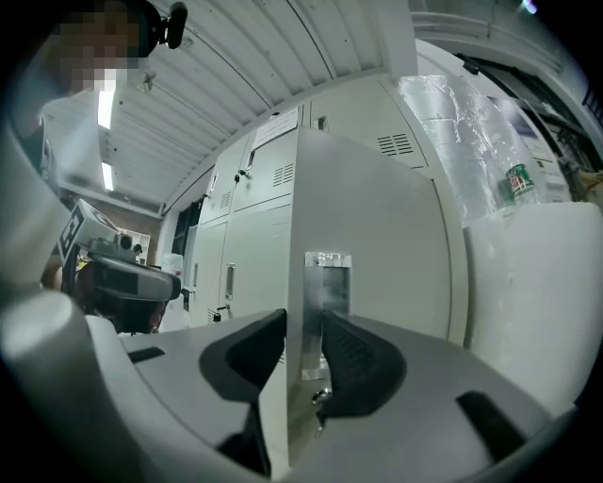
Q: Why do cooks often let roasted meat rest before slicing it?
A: Resting helps the meat hold on to its juices when it is cut.
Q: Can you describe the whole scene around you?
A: Your gripper's black fingers are close to the open door of a pale metal locker unit, with other locker doors and keys visible to the left. A bottle with a green label and something wrapped in clear plastic are on the right. Overhead is a white ribbed ceiling with bright strip lights.
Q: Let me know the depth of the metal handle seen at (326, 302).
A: 112 millimeters
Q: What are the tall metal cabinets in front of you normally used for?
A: Storing belongings or supplies
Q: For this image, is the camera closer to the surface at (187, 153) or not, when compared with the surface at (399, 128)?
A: no
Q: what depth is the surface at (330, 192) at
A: 129 millimeters
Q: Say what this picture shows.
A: A gripper with black fingers is held up to an open door on a set of pale metal lockers.
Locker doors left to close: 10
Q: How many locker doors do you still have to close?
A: 10 locker doors
